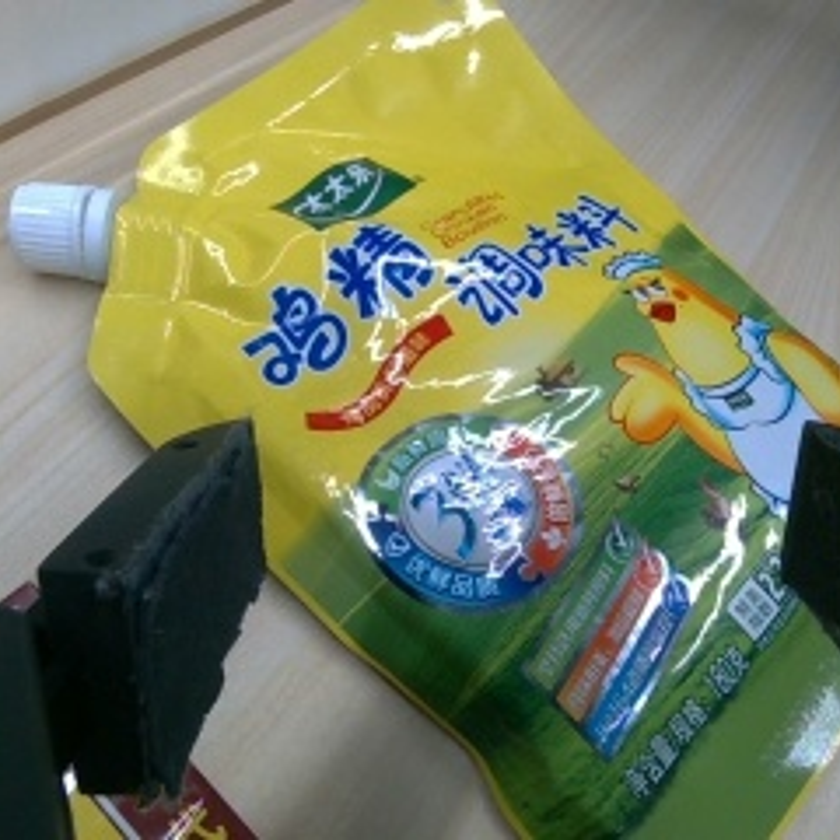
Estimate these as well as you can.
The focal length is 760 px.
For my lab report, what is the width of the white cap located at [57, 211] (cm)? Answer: 2.1 centimetres or so.
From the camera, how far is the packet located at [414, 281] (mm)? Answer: It's roughly 173 millimetres from the lens.
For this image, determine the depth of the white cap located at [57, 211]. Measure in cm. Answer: Close to 16.4 centimetres.
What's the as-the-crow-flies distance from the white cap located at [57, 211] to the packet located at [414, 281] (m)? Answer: It comes to 0.079 metres.
